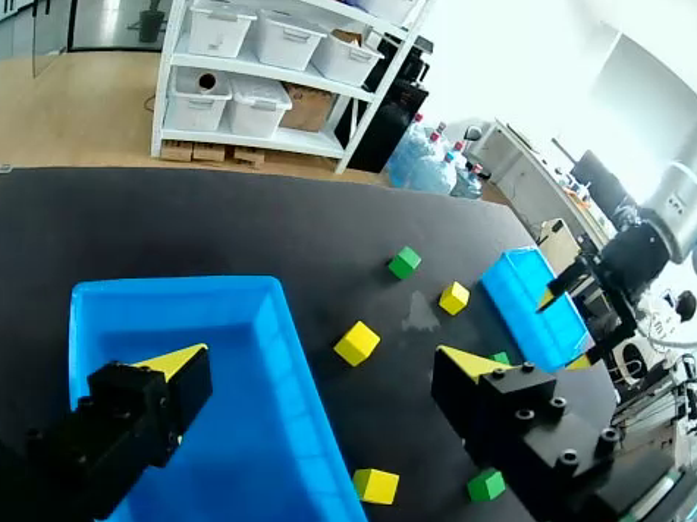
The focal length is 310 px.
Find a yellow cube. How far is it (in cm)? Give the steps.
Position in the image: (360, 340)
Edges: (344, 358), (370, 330)
Size in pixels = √((370 - 344)² + (358 - 330)²) = 38 px
True size ≈ 3.9 cm
Distance from the camera = focal length × true size / size in pixels = 310 × 3.9 / 38 = 31.8 cm
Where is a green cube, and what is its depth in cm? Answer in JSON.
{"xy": [405, 261], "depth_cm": 40.4}
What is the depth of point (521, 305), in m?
0.42
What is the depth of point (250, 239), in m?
0.36
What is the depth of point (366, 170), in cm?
201.1
